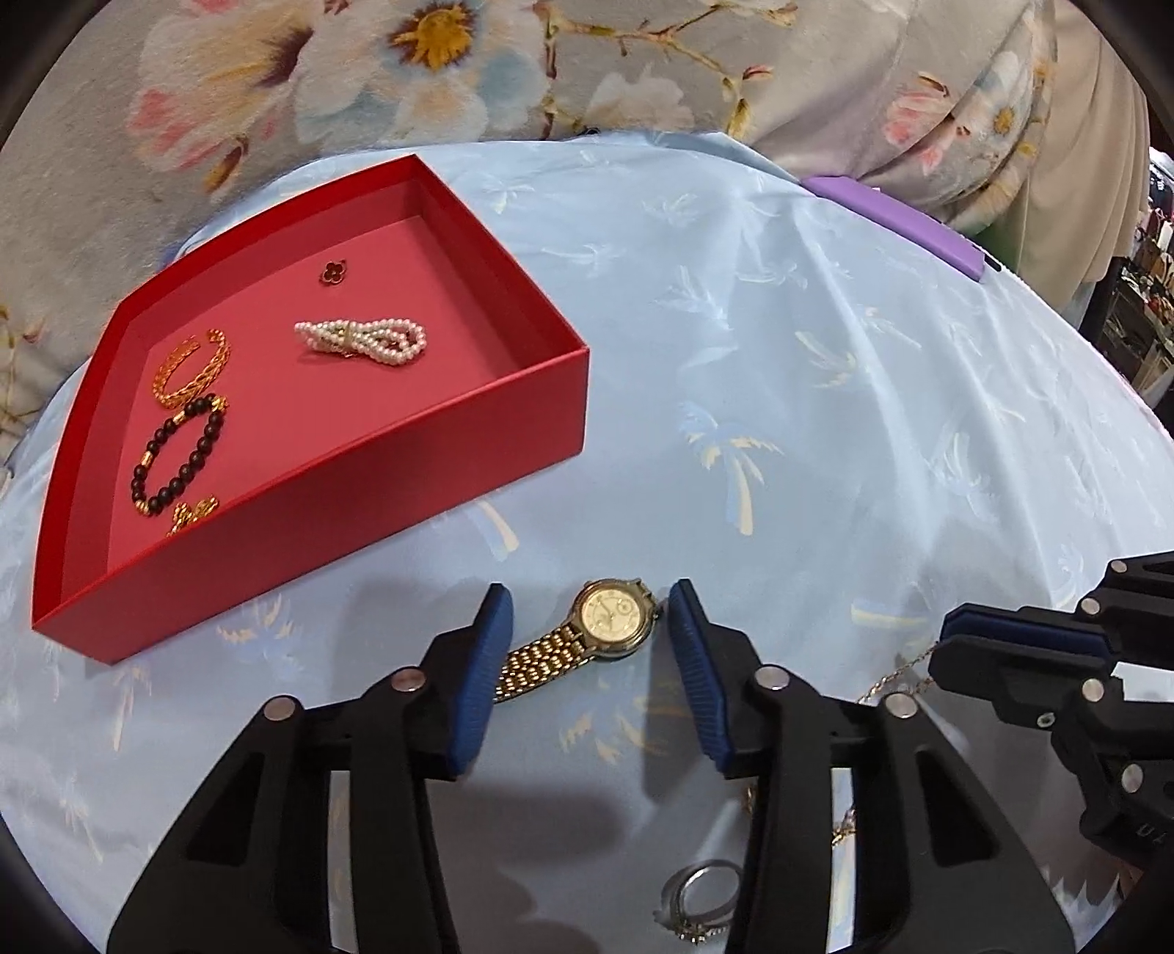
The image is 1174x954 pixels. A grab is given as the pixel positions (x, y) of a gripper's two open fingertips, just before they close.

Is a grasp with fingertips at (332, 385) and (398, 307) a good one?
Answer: Yes

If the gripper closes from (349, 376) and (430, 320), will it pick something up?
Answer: Yes

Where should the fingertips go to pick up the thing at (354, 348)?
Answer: [[343, 372], [382, 318]]

